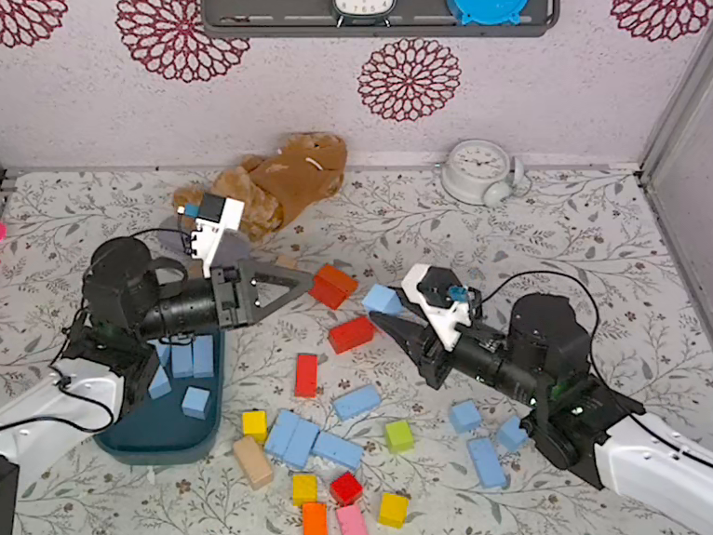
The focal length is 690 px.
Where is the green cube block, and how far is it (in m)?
(400, 437), 0.902 m
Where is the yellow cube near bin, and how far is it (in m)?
(254, 422), 0.918 m
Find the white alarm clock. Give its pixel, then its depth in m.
(478, 170), 1.196 m
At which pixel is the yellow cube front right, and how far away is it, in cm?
(393, 509), 84.6 cm
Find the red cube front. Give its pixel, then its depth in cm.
(346, 488), 86.7 cm
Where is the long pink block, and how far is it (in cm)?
(356, 532), 84.5 cm
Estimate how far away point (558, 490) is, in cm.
88.0
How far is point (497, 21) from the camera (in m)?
0.93
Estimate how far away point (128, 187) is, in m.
1.23
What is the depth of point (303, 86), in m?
1.15
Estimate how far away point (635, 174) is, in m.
1.27
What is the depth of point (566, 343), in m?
0.60
